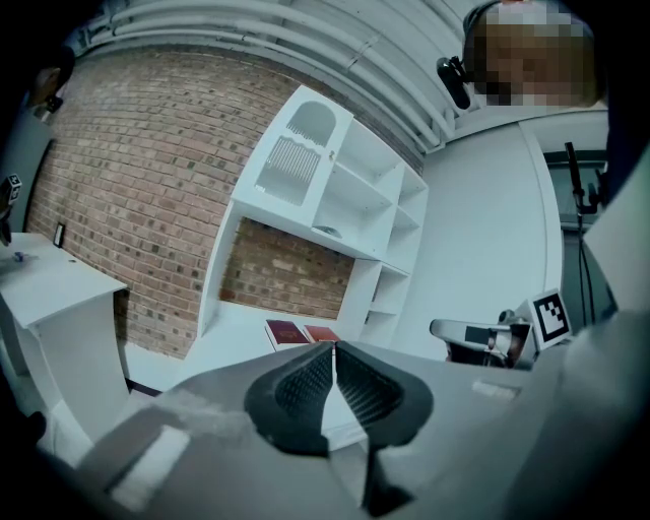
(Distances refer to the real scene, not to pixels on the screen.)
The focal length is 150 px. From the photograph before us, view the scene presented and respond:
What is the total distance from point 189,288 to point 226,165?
0.684 m

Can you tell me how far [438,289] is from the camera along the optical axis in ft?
3.283

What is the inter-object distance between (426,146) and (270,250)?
1.615 m

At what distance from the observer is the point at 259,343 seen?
0.564 meters

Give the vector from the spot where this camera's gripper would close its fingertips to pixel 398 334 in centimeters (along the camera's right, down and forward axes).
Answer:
(59.0, 55.6, 105.2)

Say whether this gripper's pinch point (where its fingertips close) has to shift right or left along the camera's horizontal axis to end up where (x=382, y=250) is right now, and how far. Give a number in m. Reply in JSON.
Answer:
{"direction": "right", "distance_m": 0.270}

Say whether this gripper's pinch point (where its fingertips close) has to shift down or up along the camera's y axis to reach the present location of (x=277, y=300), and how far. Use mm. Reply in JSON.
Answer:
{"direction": "down", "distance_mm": 161}

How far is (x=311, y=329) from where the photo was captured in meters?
0.799

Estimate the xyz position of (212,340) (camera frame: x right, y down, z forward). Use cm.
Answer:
(-42.5, 28.8, 45.2)

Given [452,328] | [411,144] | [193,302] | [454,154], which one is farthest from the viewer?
[411,144]

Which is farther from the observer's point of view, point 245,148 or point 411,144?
point 411,144

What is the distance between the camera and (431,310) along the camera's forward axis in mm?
1002

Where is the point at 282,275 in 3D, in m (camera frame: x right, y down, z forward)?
(-0.254, 0.074, 0.844)

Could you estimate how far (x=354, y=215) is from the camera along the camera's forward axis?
92.6 centimetres

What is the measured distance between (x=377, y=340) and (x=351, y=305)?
343 millimetres

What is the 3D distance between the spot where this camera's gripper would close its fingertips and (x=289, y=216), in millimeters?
486

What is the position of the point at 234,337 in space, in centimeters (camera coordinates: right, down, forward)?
(-38.1, 30.5, 53.0)

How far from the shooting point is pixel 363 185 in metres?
0.691

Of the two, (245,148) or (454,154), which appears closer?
(245,148)

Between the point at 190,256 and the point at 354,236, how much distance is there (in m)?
0.932

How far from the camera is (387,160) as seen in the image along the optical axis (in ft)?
2.661

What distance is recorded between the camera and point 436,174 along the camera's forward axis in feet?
3.887

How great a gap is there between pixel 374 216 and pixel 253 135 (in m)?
0.860

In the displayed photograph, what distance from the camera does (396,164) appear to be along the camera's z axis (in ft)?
2.647

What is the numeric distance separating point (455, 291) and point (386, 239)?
2.275 feet

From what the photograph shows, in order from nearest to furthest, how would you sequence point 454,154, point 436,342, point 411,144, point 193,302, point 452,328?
point 452,328 → point 193,302 → point 436,342 → point 454,154 → point 411,144

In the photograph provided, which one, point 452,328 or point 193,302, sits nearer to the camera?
point 452,328
